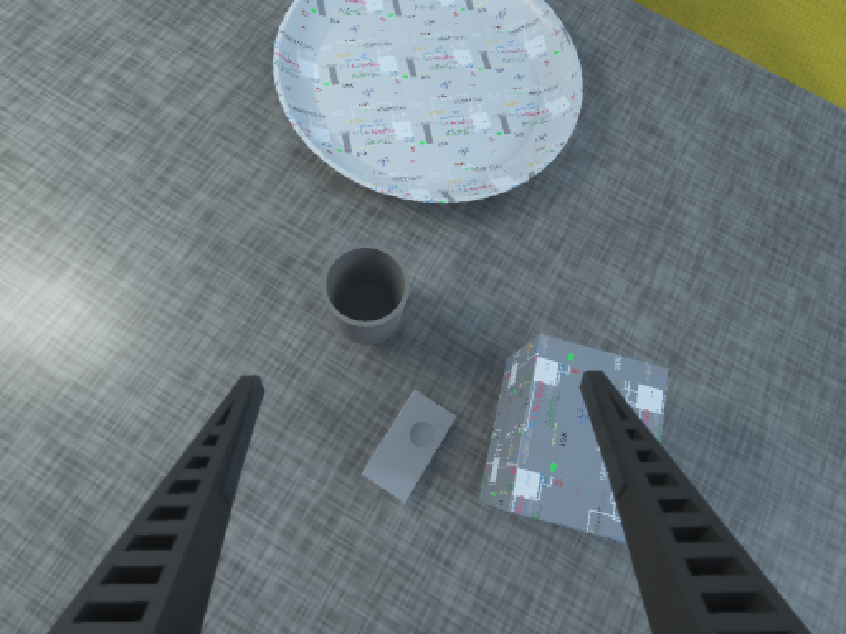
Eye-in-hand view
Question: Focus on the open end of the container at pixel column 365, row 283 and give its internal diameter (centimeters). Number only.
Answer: 5

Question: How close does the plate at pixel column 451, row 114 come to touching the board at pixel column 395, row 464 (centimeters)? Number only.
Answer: 15

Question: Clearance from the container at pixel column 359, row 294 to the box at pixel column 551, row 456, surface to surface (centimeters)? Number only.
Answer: 9

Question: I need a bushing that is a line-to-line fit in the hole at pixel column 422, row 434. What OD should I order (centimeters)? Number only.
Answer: 2

